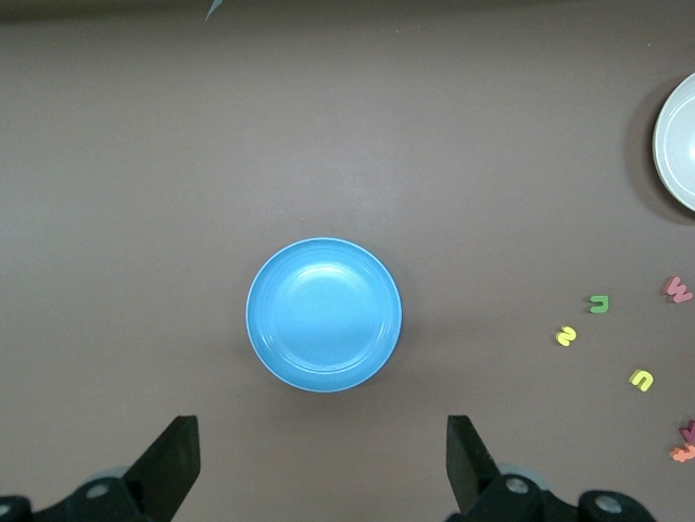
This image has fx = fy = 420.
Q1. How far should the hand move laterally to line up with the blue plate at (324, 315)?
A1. 2.5 centimetres left

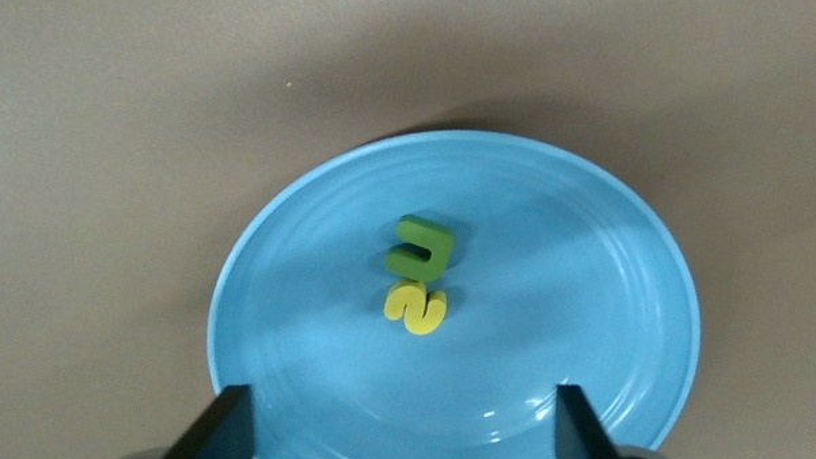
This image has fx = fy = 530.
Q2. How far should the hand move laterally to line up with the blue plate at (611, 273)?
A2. 8.1 centimetres right

